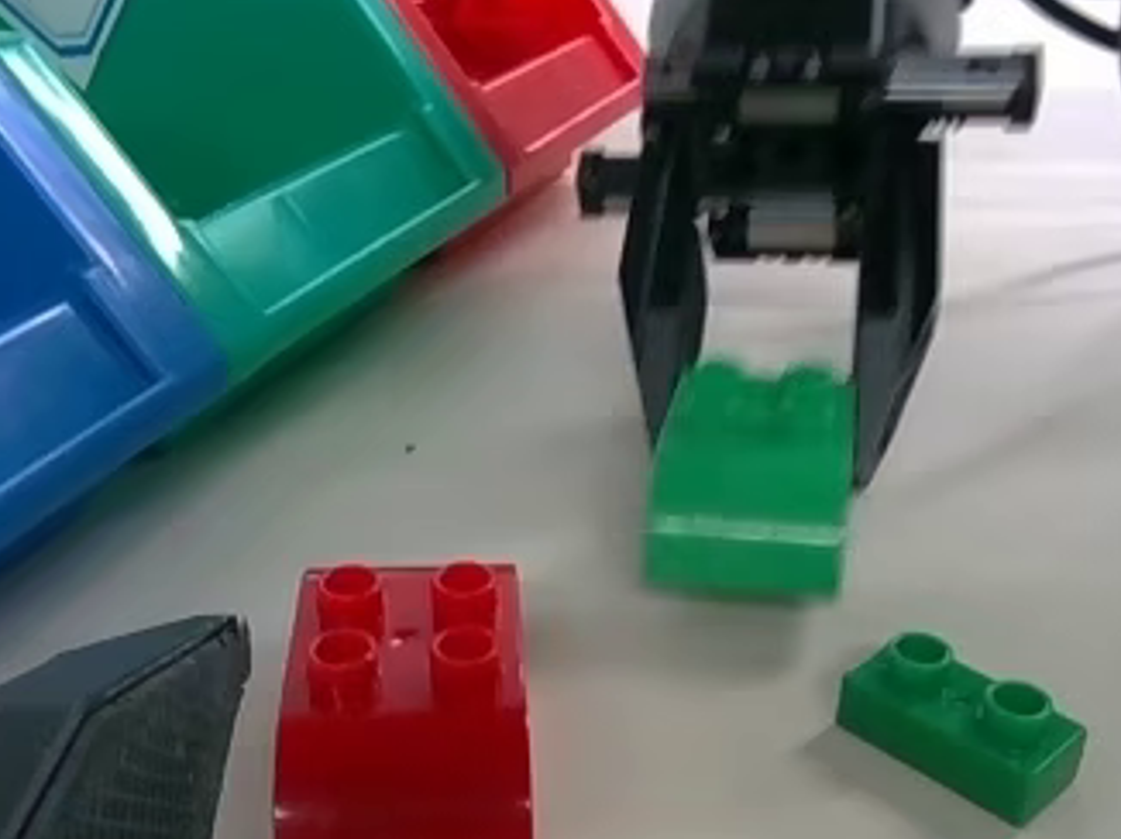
What is the longest dimension of the small green block at pixel (992, 737), in cm?
~3.4 centimetres
